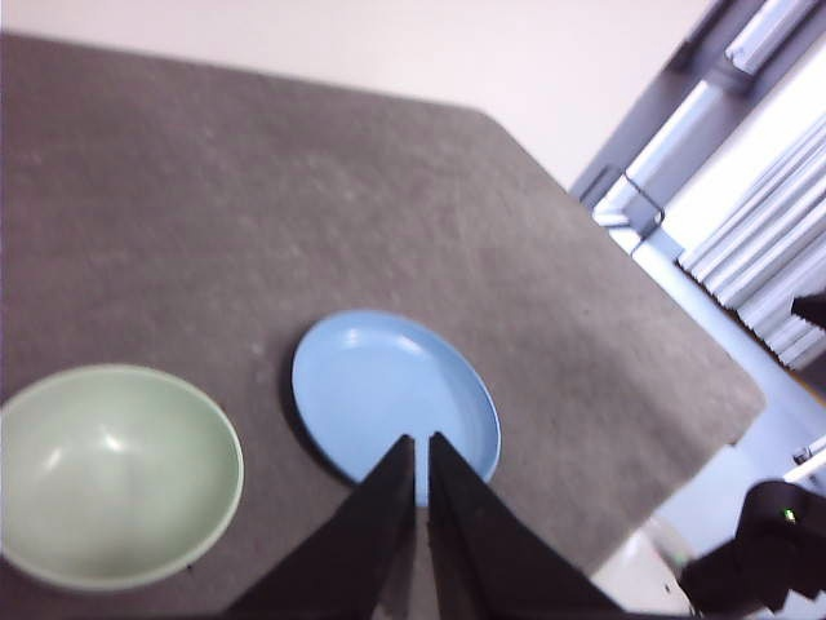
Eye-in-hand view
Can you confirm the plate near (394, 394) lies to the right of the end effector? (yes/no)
No
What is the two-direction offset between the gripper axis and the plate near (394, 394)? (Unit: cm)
To center the plate near (394, 394) on the tool axis, the gripper moves 2.7 centimeters left and 18.9 centimeters down.
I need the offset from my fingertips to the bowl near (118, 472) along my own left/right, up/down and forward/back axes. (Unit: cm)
Approximately 19.7 centimeters left, 15.9 centimeters down and 21.4 centimeters forward.
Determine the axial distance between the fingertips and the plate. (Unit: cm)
37.1 centimeters or so.
